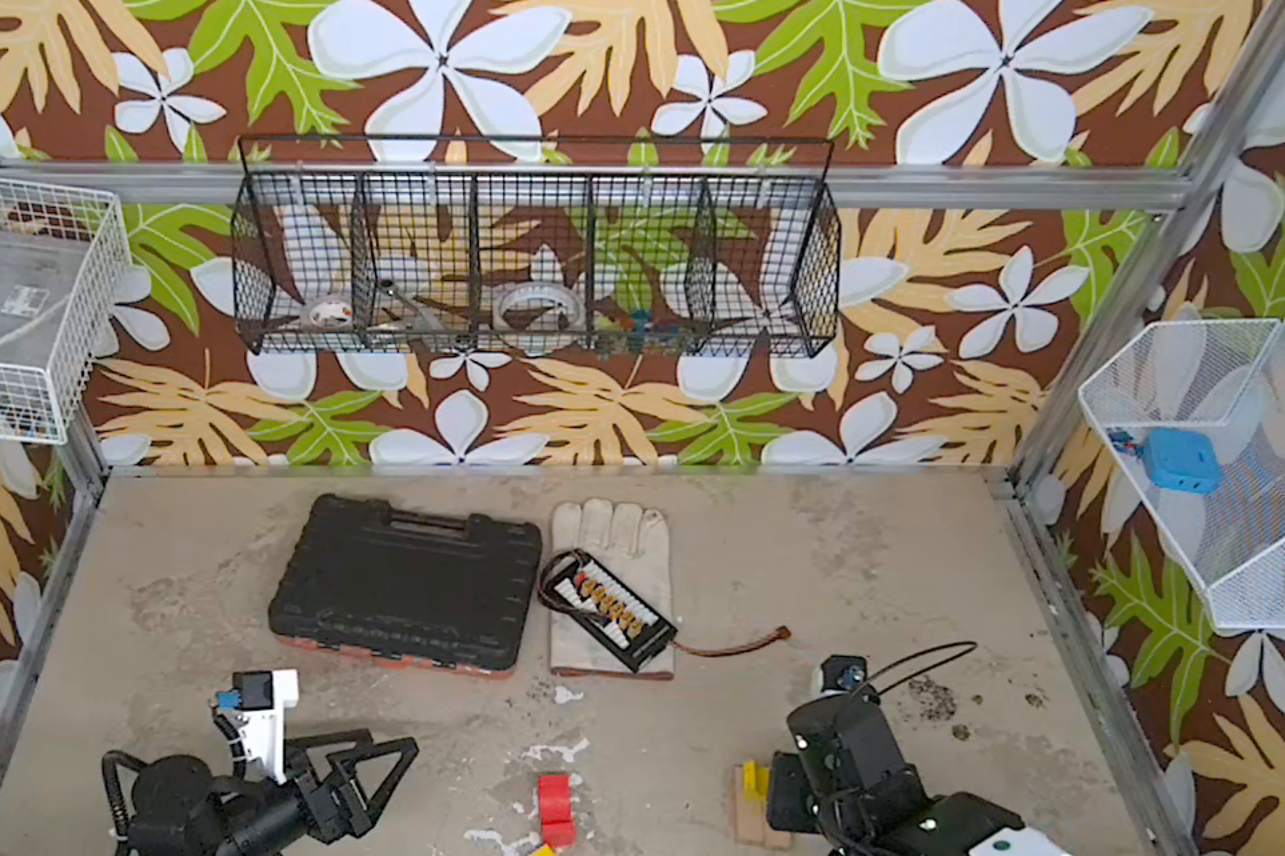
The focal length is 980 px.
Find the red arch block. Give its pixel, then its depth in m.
(558, 802), 0.942 m
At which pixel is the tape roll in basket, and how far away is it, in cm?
(538, 300), 100.0 cm
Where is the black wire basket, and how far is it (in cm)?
(649, 246), 98.5 cm
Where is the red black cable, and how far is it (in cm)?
(785, 634), 106.9 cm
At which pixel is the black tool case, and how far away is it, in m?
(362, 580), 1.057 m
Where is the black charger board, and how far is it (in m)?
(578, 586), 1.068 m
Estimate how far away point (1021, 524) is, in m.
1.214
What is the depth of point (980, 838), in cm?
60.8
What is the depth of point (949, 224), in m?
1.003
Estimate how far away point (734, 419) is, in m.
1.211
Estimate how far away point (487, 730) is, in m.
1.000
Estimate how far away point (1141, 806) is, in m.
0.973
